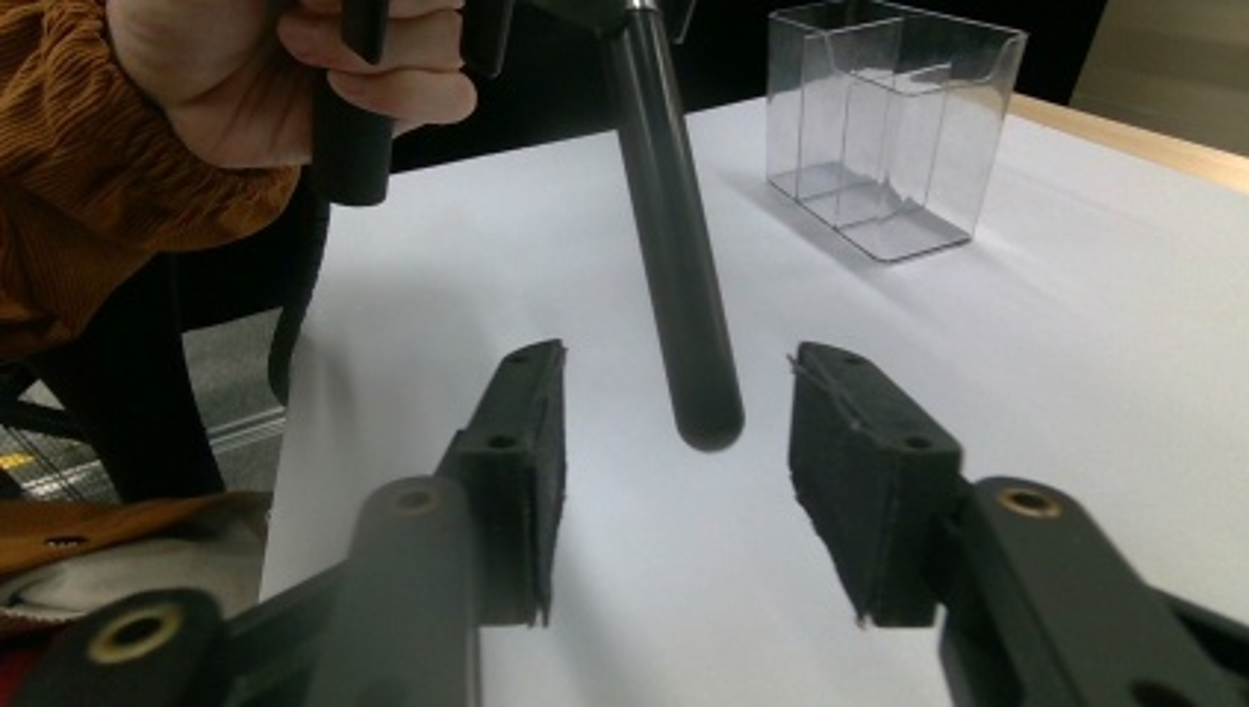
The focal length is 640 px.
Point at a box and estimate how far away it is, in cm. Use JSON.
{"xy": [891, 125], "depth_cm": 28.7}
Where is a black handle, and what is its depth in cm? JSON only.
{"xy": [670, 266], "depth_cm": 10.5}
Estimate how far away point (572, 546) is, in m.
0.212
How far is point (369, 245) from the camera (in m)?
0.413
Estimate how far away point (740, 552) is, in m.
0.203
